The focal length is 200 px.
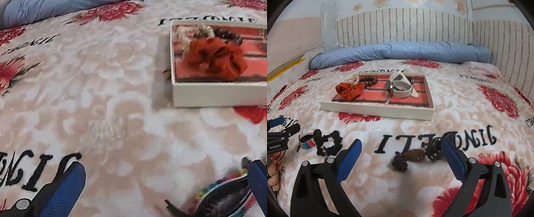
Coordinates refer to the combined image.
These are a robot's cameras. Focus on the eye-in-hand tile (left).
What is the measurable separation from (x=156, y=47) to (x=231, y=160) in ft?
0.865

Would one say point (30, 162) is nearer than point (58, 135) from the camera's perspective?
Yes

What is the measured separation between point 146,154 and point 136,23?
410mm

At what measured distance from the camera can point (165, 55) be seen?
33.5cm

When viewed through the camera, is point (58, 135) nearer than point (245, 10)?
Yes

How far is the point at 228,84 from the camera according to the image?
19.7 centimetres

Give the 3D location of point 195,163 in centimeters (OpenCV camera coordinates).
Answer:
(5.7, 5.2, 17.5)

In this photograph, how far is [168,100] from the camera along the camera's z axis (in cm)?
24.7

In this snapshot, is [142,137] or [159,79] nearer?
[142,137]

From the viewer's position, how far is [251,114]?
8.00 inches

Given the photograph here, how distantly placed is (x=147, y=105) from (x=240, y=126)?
11.5cm

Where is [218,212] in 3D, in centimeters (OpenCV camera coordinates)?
(5.9, 7.6, 12.0)

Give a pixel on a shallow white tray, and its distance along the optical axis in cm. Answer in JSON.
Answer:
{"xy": [265, 96], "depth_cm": 19.7}

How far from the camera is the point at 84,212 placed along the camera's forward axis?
154 mm

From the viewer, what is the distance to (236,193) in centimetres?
12.6

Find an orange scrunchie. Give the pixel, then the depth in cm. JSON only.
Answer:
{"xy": [214, 58], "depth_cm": 24.2}

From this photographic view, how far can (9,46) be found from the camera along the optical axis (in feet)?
2.140

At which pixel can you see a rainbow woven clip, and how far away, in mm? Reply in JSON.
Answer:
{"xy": [221, 203], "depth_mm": 125}

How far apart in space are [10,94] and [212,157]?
0.357m

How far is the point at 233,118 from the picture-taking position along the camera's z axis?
20.5 cm
